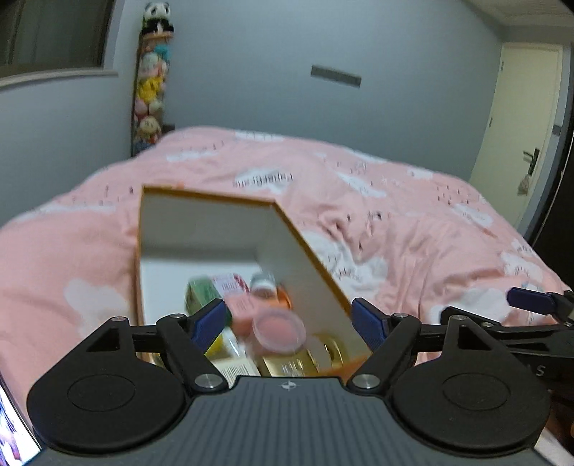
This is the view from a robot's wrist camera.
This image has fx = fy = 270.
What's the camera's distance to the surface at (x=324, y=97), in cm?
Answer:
Approx. 192.2 cm.
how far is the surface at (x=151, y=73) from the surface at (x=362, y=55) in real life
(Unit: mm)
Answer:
Approx. 1655 mm.
